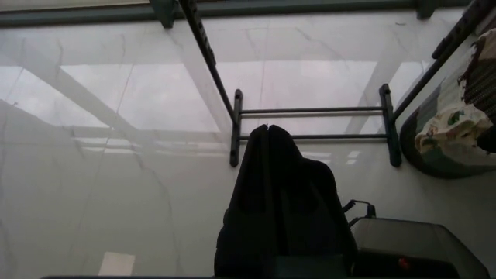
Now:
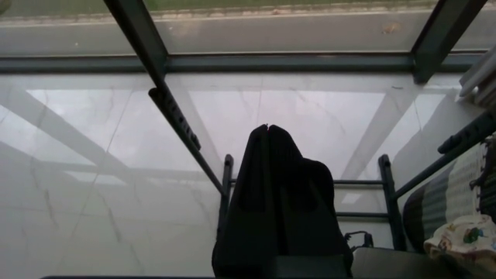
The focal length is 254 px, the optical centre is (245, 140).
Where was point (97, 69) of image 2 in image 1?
[107, 18]
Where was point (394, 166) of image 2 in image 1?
[393, 93]
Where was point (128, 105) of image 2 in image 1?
[140, 51]
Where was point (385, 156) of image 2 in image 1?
[385, 85]
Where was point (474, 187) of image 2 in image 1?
[461, 81]
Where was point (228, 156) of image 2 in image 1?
[238, 91]
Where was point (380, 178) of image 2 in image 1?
[380, 105]
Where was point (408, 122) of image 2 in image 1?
[409, 56]
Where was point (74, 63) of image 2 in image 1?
[85, 13]
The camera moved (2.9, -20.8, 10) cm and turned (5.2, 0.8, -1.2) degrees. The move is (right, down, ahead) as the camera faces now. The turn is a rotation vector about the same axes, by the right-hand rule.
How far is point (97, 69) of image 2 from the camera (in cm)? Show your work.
In image 1: (107, 18)
Lens distortion: small
Corrected for the turn = (107, 18) rotated by (-5.2, -0.8, 1.2) degrees = (110, 42)
Parallax in y = 42 - 69 = -27 px
Pixels from centre = 42 - 140 = -98 px
Depth = (focal length · move down - pixels from centre · move ahead) / parallax = (254 · (-20.8) - (-98) · 10) / (-27) = (-5283.2 - (-980)) / (-27) = -4303.2 / (-27) = 159.4 cm
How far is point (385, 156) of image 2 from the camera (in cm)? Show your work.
In image 1: (385, 85)
Lens distortion: small
Corrected for the turn = (385, 85) rotated by (-5.2, -0.8, 1.2) degrees = (379, 112)
Parallax in y = 112 - 156 = -44 px
Pixels from centre = 112 - 140 = -28 px
Depth = (focal length · move down - pixels from centre · move ahead) / parallax = (254 · (-20.8) - (-28) · 10) / (-44) = (-5283.2 - (-280)) / (-44) = -5003.2 / (-44) = 113.7 cm
